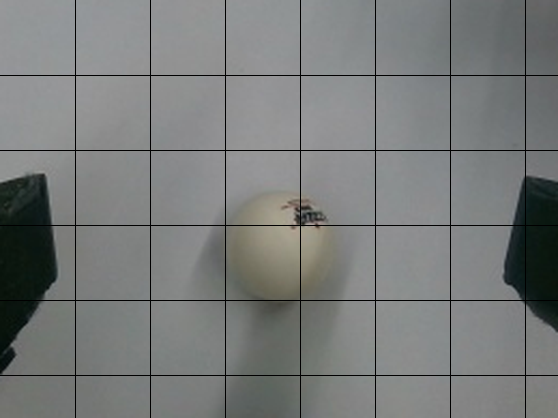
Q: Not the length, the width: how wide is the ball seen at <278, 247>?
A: 3.8 centimetres
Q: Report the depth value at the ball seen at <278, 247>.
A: 15.5 centimetres
